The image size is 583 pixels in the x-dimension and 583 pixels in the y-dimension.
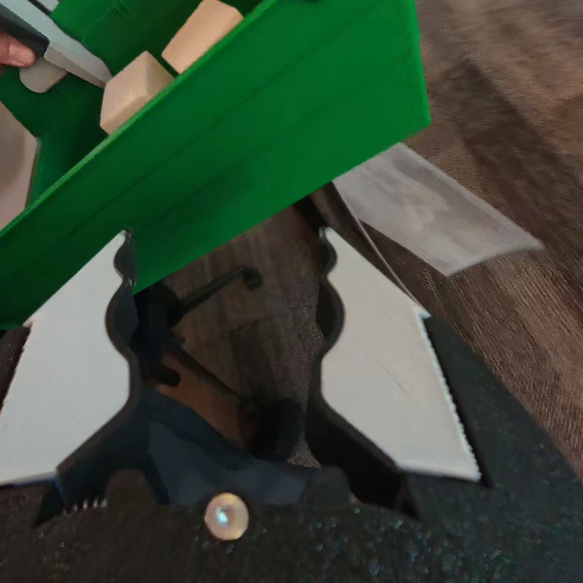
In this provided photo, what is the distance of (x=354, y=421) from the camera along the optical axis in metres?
0.073

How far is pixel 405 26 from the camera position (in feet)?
0.475

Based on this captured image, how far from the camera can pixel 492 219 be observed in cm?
46.0

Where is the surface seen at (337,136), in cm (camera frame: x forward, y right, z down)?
(18.2, 2.0, -7.3)

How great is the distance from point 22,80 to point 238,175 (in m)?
0.244

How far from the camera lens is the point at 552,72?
110.1cm

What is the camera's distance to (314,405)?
77mm

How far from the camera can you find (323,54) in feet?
0.462

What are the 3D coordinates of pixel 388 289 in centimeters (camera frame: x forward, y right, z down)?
(10.8, 2.4, -0.1)

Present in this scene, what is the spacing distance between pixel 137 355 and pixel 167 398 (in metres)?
0.104

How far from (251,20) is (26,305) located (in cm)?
21.5

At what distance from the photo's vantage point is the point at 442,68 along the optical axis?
1.227 meters

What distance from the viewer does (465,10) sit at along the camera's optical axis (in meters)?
1.259

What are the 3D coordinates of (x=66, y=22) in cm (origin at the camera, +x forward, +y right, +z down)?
(25.7, -17.1, -20.5)

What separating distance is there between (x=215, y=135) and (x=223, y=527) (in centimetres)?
14.3

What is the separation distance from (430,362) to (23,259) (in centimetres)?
20.1

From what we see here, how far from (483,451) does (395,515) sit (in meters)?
0.023

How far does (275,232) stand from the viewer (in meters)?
1.274
